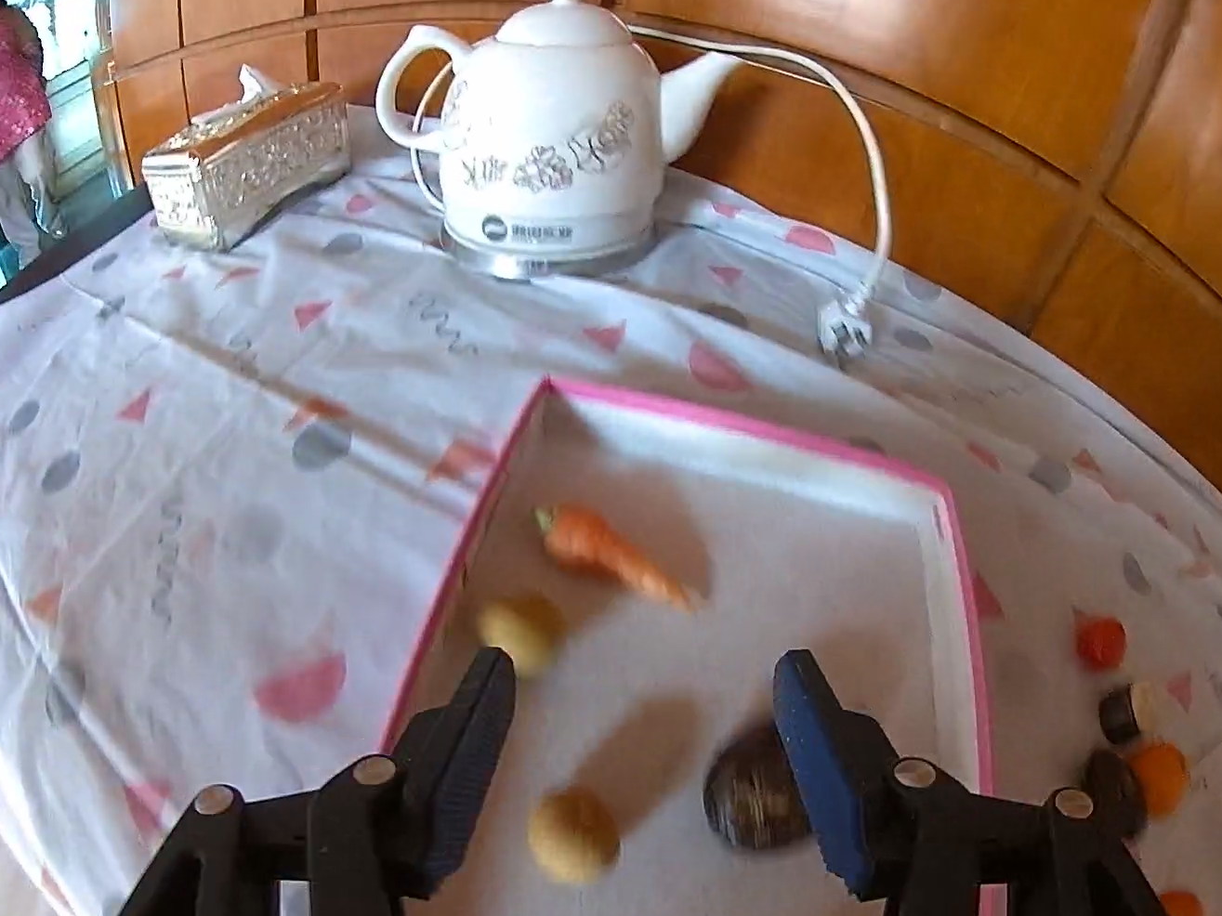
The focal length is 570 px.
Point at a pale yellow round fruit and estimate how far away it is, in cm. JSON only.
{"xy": [522, 632], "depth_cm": 17.4}
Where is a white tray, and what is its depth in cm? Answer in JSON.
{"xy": [936, 514], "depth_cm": 22.8}
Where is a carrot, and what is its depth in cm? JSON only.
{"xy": [615, 556], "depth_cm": 19.8}
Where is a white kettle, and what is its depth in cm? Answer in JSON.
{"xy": [555, 133], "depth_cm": 25.8}
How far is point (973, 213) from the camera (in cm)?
32.0
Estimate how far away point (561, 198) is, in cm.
28.7
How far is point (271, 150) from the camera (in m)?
0.316
